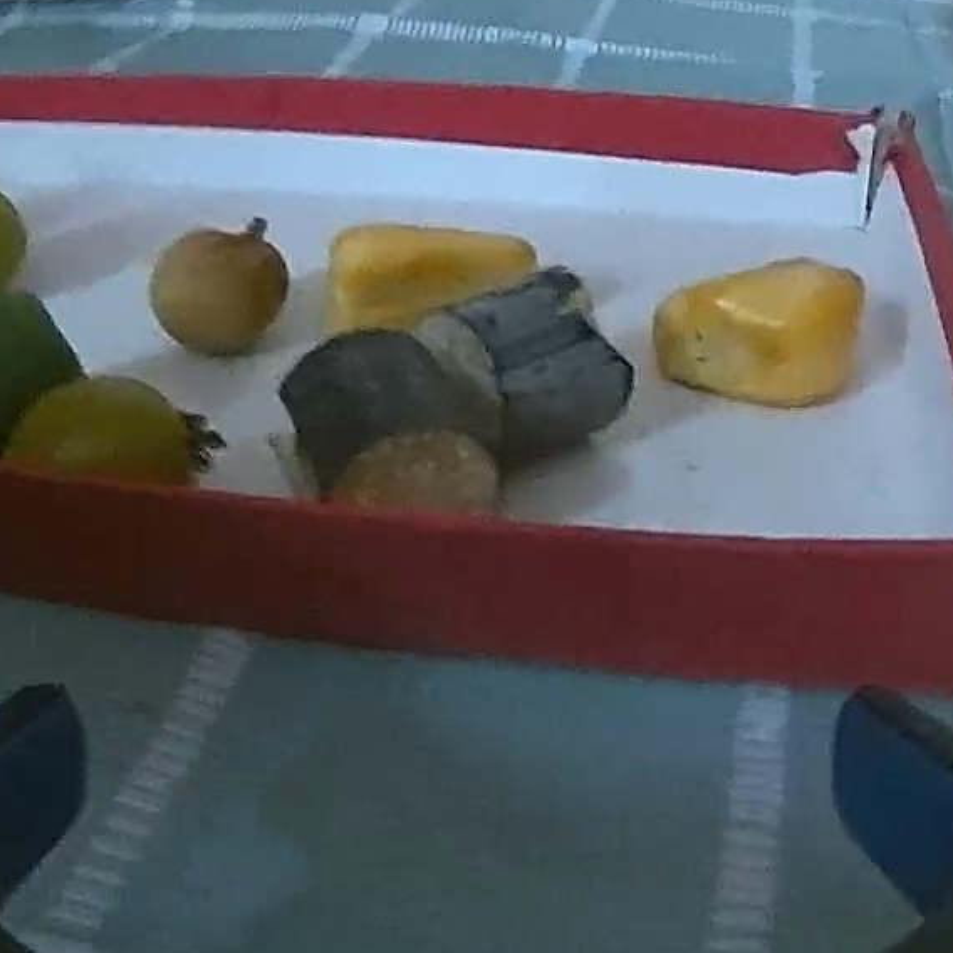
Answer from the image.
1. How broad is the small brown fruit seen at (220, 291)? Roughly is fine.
3 centimetres
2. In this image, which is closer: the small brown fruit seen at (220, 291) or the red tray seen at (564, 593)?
the red tray
